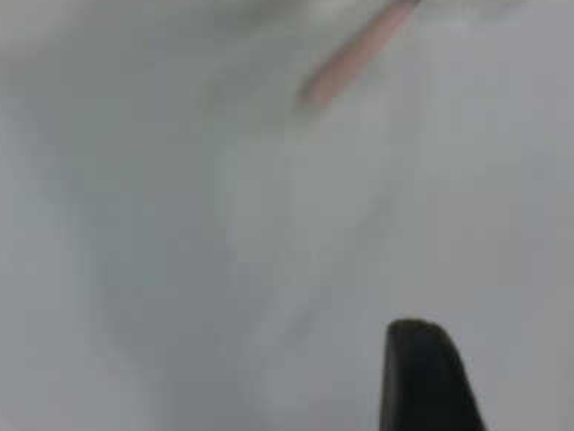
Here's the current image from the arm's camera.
pixel (558, 214) observed depth (meters) = 0.43
dist pixel (130, 34) to pixel (241, 109) (meters) = 0.06
pixel (232, 422) depth value (meters) = 0.45
pixel (241, 109) camera range (meters) = 0.40
pixel (101, 139) observed depth (meters) = 0.39
pixel (325, 229) camera depth (meters) = 0.42
pixel (130, 34) distance from lens (meters) = 0.38
pixel (304, 425) depth from viewpoint (meters) = 0.46
